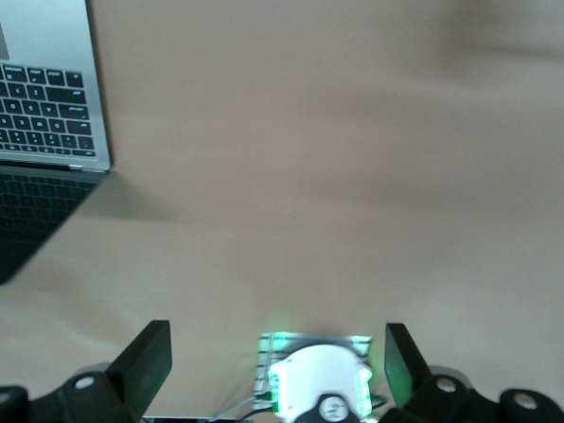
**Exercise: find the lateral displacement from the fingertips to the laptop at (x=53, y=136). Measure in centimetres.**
Left by 28 centimetres

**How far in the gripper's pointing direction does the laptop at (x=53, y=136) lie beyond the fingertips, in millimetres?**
282 millimetres

